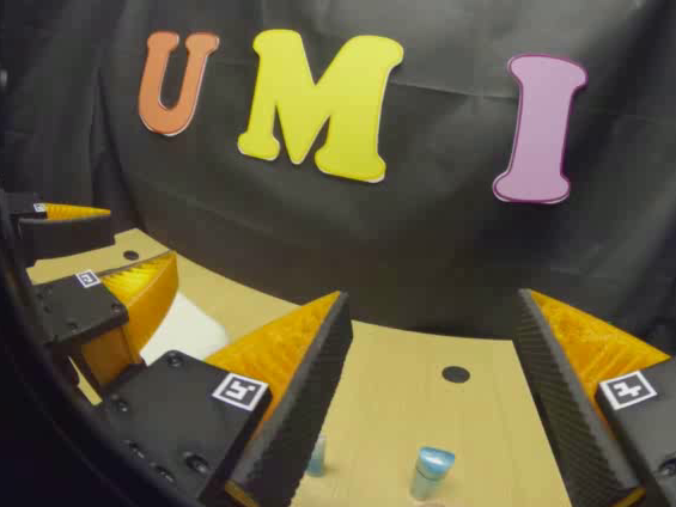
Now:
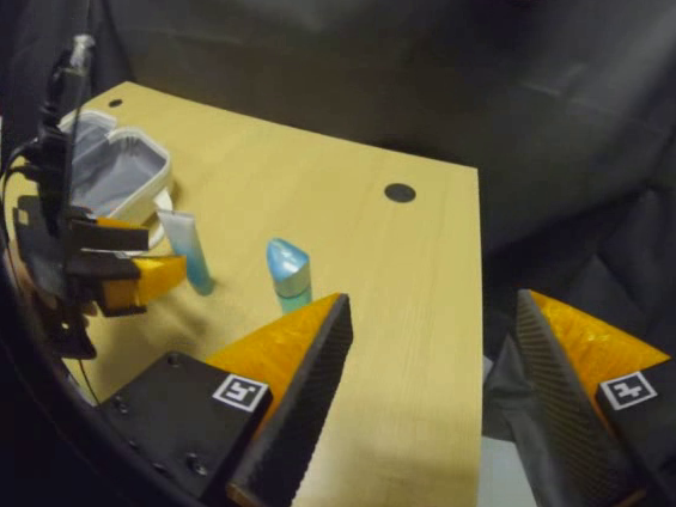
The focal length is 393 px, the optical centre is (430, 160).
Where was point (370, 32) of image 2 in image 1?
[412, 232]
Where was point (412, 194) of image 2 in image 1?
[466, 374]
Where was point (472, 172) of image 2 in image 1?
[508, 345]
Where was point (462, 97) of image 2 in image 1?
[498, 286]
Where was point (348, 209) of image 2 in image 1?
[416, 395]
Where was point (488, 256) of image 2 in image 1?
hidden
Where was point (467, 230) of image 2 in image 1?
[522, 403]
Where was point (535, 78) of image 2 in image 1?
[562, 262]
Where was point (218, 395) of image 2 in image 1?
on the gripper
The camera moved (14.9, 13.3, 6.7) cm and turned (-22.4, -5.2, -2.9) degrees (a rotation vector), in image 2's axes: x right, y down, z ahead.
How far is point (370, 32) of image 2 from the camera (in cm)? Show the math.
Same point in image 1: (412, 232)
Lens distortion: too large to triangulate
Depth ≈ 70.8 cm
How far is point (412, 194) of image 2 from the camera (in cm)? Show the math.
Same point in image 1: (466, 374)
Lens distortion: too large to triangulate
Depth ≈ 71.9 cm
